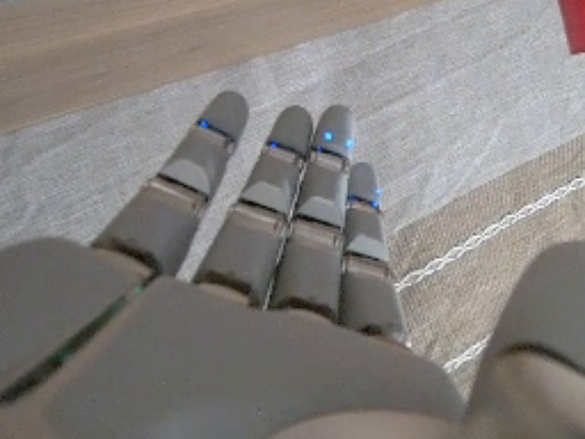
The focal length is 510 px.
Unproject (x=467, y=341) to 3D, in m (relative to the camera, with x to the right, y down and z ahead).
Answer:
(0.215, 0.137, 0.596)

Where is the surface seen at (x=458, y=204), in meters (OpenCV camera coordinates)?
(0.207, -0.017, 0.601)

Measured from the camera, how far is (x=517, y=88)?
621mm

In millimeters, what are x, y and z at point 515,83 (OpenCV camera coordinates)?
(295, -165, 621)

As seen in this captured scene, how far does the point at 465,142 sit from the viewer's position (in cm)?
60.6

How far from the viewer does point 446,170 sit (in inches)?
23.62

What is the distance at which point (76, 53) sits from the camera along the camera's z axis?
0.40 meters

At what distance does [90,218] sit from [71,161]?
0.05m

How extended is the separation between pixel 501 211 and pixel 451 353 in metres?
0.17

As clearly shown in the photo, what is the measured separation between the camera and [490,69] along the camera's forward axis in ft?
2.02

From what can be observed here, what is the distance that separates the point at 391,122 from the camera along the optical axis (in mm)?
593

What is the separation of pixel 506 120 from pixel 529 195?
96 mm

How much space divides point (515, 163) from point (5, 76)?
0.54 metres

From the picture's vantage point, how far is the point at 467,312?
597mm

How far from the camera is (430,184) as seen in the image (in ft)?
1.96

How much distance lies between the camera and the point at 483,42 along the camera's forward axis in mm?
616

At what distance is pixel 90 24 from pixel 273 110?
244 millimetres
